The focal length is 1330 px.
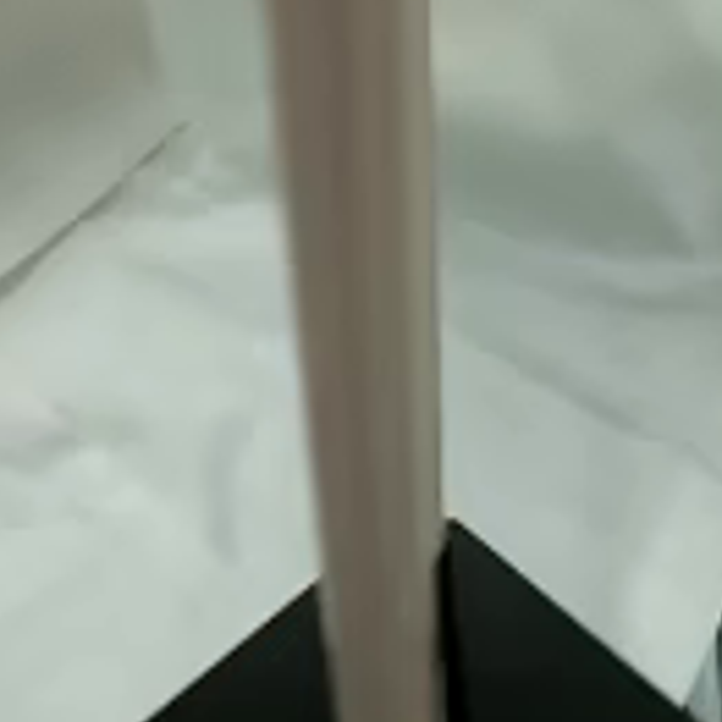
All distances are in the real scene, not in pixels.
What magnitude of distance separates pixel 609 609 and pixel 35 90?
0.541ft

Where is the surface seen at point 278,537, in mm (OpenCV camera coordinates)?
(-17, 36, 272)

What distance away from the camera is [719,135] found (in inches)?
12.36

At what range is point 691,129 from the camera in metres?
0.313

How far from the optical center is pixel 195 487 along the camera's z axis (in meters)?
0.271

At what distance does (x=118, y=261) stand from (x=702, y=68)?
0.481 ft

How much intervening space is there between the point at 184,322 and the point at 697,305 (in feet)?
0.384

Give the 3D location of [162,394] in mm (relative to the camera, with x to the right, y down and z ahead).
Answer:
(-41, 7, 274)

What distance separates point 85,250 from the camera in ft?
0.909

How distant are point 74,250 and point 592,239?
11.5 centimetres

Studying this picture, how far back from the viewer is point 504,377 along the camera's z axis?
0.952ft

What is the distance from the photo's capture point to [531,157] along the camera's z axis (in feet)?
0.995

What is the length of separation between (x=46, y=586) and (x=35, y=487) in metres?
0.020

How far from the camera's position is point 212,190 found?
0.939 feet

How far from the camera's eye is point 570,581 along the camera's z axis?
283 millimetres

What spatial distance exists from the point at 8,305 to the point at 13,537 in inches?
1.86

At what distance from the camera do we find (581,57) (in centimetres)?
31.1

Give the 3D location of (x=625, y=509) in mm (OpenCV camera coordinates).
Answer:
(58, 33, 289)
